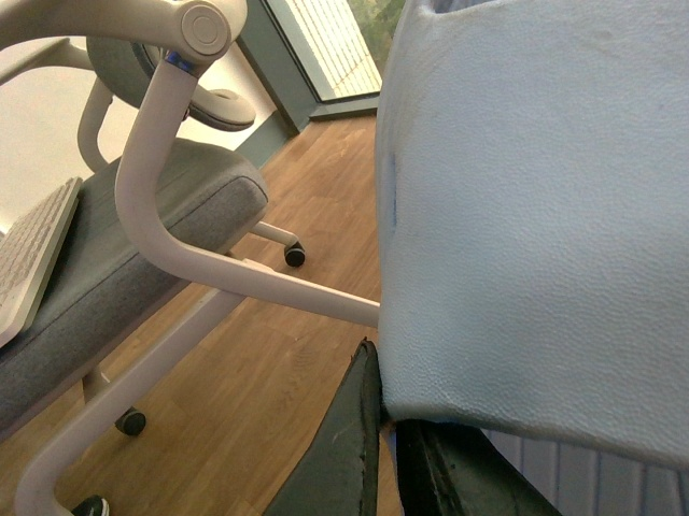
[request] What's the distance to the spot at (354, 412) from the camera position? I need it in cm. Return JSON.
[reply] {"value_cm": 7.0}
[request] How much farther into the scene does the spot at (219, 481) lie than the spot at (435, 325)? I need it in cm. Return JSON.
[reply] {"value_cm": 68.1}
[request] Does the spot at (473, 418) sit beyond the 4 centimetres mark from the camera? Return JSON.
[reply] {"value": true}
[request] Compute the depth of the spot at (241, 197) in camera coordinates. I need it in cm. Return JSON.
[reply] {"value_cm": 44.5}
